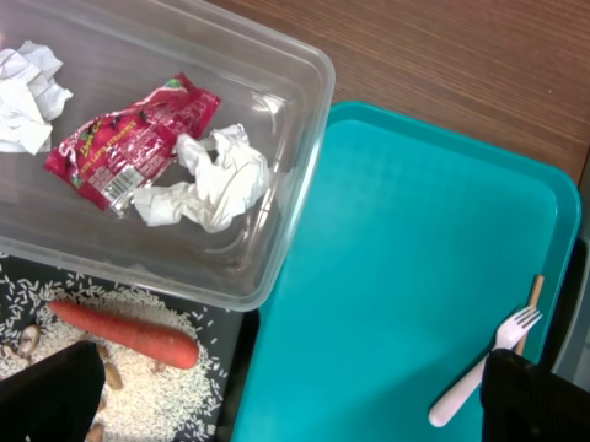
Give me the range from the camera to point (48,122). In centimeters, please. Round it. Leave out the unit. 31
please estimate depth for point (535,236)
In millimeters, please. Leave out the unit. 421
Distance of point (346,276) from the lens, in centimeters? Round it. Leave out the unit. 39
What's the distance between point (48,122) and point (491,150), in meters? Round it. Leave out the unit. 0.39
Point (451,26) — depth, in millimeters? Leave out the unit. 392
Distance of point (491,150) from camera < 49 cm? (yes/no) yes
